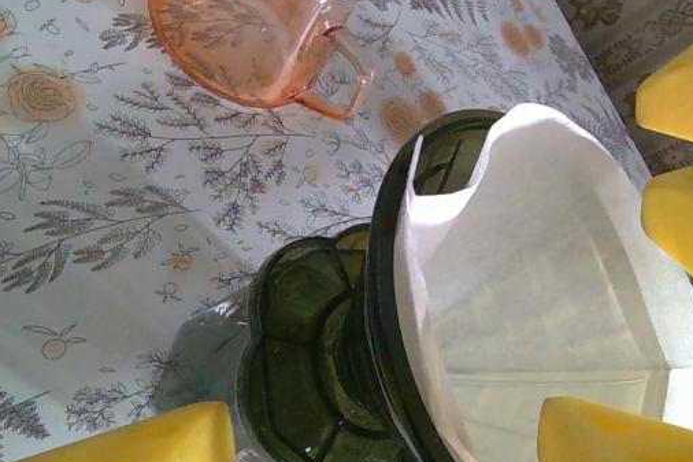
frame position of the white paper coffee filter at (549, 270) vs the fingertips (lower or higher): higher
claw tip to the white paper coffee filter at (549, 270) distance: 89mm
